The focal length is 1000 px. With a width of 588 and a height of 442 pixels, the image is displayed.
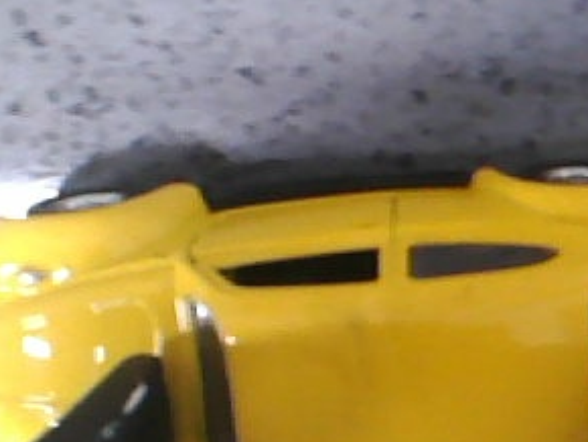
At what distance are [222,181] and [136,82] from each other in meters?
0.019

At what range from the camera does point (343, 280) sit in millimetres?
119

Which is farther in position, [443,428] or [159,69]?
[159,69]

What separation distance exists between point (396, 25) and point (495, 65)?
0.016 metres

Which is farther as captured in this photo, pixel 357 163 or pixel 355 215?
pixel 357 163

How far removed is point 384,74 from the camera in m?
0.145

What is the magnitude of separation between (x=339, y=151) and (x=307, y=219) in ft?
0.085

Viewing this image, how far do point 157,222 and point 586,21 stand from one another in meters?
0.067

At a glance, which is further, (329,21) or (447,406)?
(329,21)

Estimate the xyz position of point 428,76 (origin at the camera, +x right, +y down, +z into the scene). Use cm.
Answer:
(2.0, -2.1, 14.5)

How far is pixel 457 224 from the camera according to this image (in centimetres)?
12.1

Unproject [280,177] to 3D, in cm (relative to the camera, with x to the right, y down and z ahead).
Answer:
(-0.2, -0.7, 15.1)

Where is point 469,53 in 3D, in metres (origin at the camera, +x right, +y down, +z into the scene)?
(0.025, -0.024, 0.143)

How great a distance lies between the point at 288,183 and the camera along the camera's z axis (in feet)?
0.497

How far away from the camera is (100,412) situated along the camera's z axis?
102 mm

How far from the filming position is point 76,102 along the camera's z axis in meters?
0.153

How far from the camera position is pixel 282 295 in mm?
117

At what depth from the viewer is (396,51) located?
14.4 cm

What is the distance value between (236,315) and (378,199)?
25 mm

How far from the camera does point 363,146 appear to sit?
5.84 inches

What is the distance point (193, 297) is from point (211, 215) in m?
0.017
